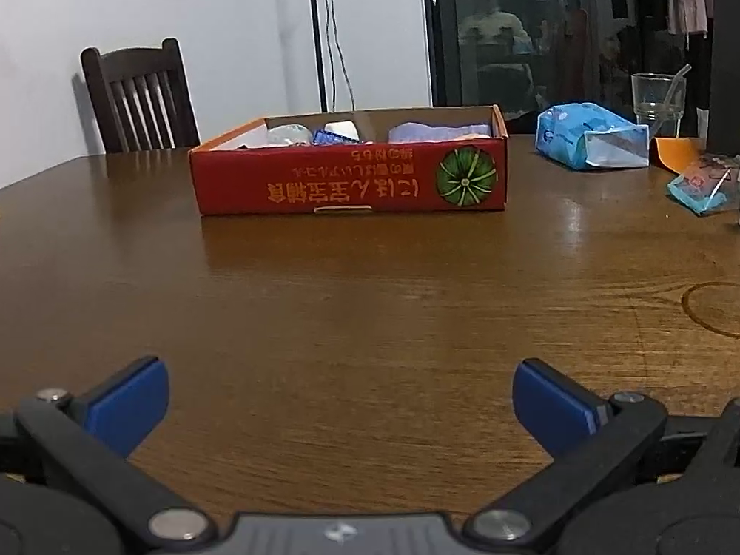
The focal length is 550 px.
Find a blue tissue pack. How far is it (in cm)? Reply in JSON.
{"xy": [577, 135], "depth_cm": 62.3}
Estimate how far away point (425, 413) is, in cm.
25.4
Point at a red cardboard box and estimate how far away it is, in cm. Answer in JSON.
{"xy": [450, 175], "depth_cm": 50.7}
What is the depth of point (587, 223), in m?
0.461
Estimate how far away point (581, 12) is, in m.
1.494
